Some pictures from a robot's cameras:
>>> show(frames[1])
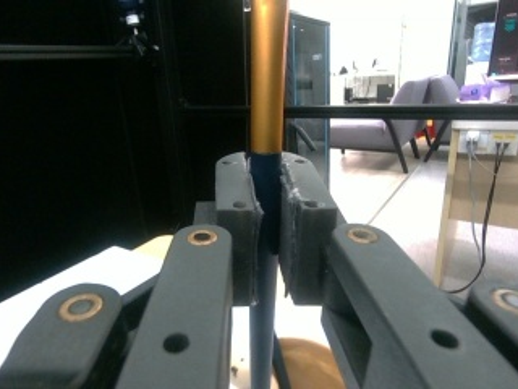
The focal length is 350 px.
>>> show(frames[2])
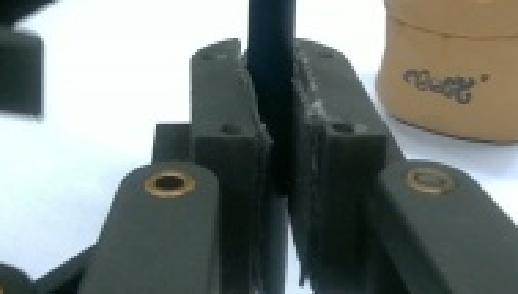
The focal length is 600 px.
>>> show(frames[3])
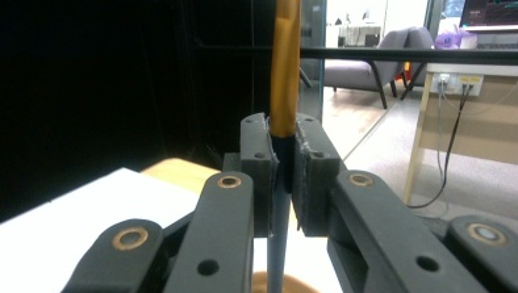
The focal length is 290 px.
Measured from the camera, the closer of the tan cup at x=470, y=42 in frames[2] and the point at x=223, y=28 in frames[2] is the tan cup at x=470, y=42 in frames[2].
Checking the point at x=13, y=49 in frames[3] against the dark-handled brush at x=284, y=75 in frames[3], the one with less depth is the dark-handled brush at x=284, y=75 in frames[3].
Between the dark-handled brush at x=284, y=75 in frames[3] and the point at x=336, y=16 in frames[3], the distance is 564 cm.
